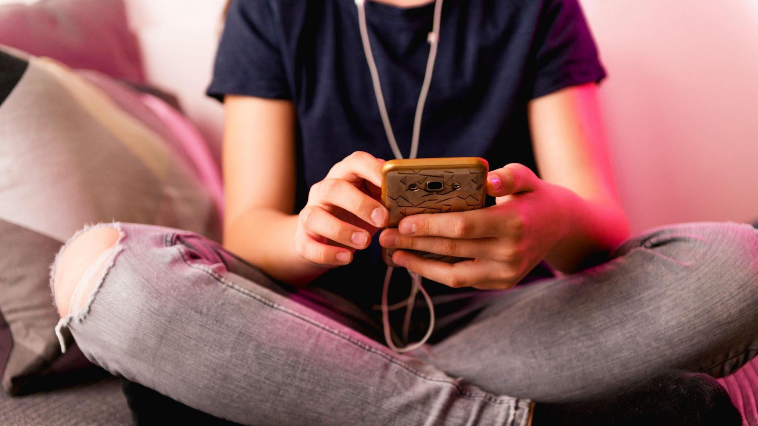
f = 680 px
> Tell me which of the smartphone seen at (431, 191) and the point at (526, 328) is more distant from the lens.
the point at (526, 328)
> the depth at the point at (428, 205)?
around 49.9 centimeters
